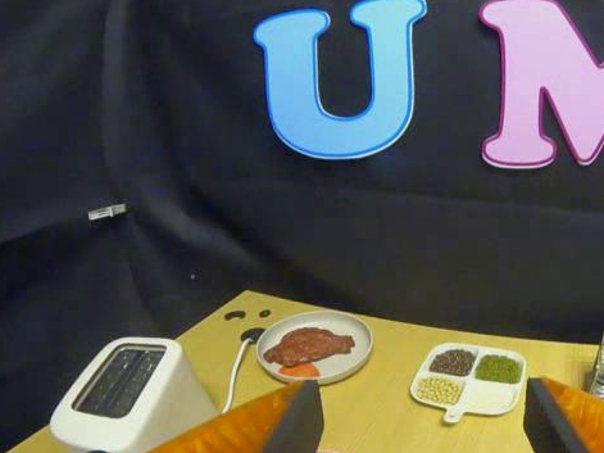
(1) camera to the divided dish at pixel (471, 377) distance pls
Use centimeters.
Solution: 53.4 centimeters
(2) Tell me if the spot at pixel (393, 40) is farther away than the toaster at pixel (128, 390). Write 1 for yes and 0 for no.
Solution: 1
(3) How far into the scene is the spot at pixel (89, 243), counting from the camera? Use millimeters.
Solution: 1021 millimeters
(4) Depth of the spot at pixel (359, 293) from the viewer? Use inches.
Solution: 32.8 inches
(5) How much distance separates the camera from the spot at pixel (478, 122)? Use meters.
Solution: 0.576 meters
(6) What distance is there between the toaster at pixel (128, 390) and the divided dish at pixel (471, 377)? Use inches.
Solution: 18.0 inches
